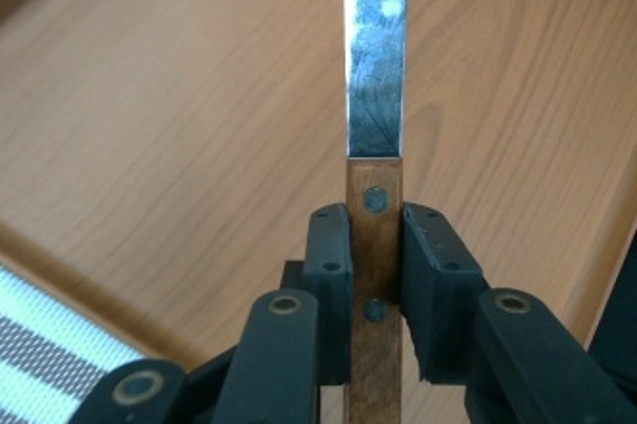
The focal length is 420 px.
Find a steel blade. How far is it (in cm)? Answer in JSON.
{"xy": [369, 52], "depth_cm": 8.7}
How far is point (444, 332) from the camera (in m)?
0.07
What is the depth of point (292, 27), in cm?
18.1
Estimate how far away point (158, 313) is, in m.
0.15
